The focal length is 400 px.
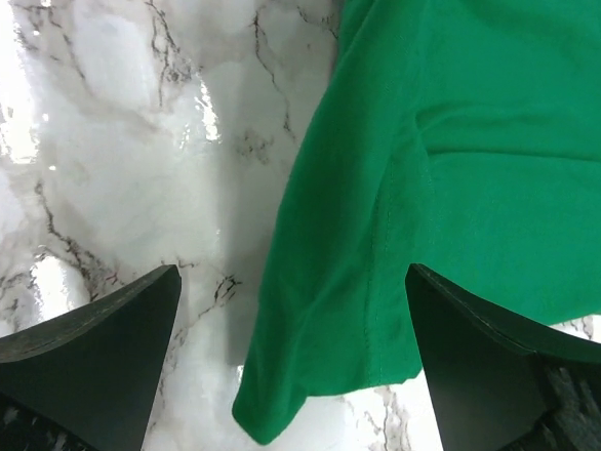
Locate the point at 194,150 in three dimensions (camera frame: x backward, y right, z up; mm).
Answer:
(-163, -43, 30)

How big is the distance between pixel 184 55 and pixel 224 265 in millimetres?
86

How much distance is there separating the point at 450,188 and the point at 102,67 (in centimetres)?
16.0

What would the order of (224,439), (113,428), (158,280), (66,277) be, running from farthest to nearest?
(224,439), (66,277), (158,280), (113,428)

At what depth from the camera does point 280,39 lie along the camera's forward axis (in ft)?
0.56

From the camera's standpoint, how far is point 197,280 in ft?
0.55

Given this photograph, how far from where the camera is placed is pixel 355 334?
0.557 ft

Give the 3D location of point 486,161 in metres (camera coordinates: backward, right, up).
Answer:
(-0.201, 0.094, 0.033)

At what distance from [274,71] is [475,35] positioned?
0.344 ft

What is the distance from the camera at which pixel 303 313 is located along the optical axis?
0.456 feet

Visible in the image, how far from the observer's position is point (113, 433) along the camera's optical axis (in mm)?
100

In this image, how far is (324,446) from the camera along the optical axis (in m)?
0.20

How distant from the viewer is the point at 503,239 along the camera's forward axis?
0.698ft

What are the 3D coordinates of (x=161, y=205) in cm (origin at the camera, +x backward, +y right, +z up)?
(-16.0, -5.5, 0.8)

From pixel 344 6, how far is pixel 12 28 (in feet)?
0.42

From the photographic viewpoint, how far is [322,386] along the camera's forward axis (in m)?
0.17

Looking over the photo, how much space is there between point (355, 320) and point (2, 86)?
0.513 ft

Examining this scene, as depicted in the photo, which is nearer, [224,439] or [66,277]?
[66,277]

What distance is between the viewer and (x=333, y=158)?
0.481 feet

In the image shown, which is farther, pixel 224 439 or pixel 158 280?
pixel 224 439

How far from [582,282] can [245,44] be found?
0.751 feet

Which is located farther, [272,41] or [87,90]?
[272,41]

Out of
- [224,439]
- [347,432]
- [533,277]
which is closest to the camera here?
[224,439]
